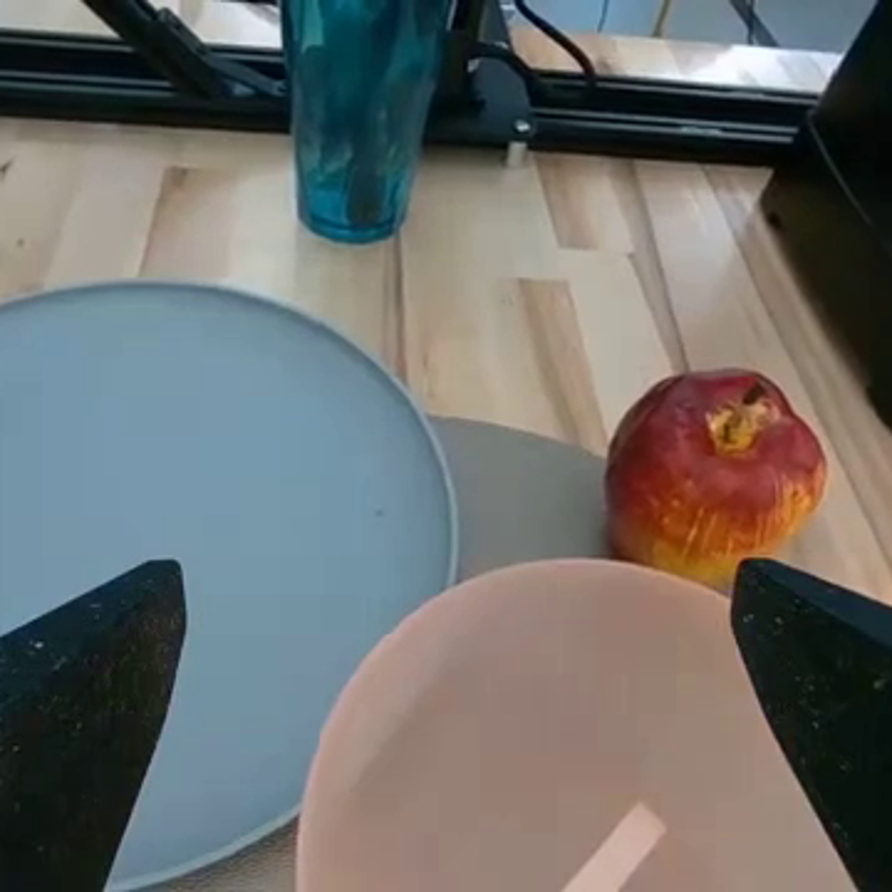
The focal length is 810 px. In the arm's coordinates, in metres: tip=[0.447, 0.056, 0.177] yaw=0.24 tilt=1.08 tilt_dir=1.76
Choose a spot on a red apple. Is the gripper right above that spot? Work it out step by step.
Red apple: pixel (714, 479)
Where the gripper would land: (384, 866)
Error right in the image: about 0.108 m
Error up in the image: about 0.112 m
Image right, in the arm's axes = (cos(yaw), sin(yaw)) = (cos(0.24), sin(0.24)) = (0.971, 0.238)
Image up, in the arm's axes = (-sin(yaw), cos(yaw)) = (-0.238, 0.971)
Move = error right * image right + error up * image up = 0.108 * (0.971, 0.238) + 0.112 * (-0.238, 0.971) = (0.078, 0.134) m
New position = tip + move = (0.447, 0.056) + (0.078, 0.134) = (0.525, 0.190) m
Length of the move = sqrt(0.078^2 + 0.134^2) = 0.155 m
Lined up (within 0.02 m)? 0.155 >= 0.02, so no
